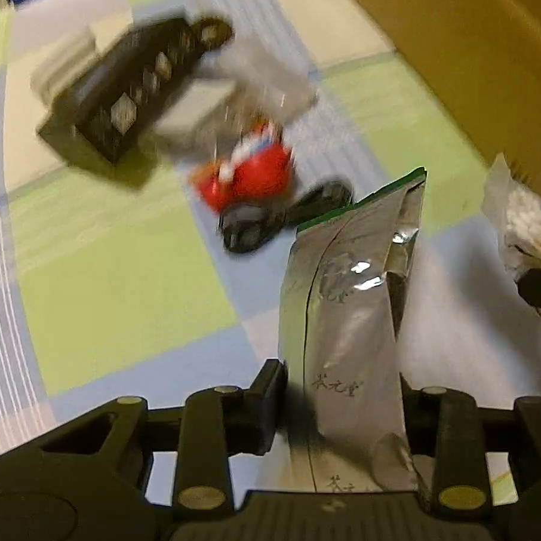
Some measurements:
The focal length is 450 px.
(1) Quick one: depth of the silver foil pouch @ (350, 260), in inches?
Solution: 5.2 in
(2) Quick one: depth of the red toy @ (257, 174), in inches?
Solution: 11.1 in
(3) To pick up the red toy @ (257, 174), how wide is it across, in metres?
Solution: 0.039 m
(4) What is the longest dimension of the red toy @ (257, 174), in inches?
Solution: 2.5 in
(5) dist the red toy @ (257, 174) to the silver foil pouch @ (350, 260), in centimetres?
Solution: 16.8 cm
